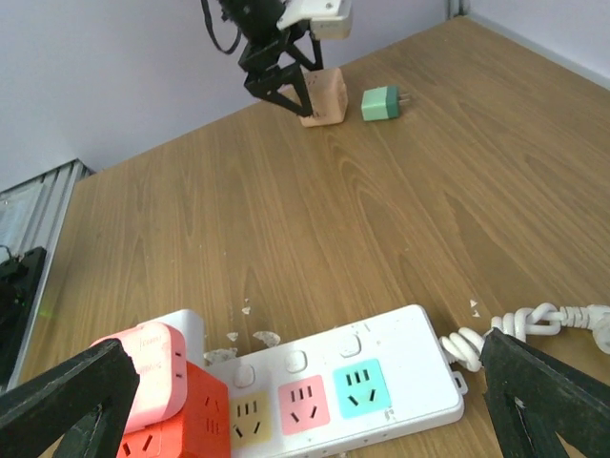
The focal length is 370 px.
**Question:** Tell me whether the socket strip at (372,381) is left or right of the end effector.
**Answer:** right

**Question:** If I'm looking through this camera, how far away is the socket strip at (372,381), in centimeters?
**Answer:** 25.4 centimetres

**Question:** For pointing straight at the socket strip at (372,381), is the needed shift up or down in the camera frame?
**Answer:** down

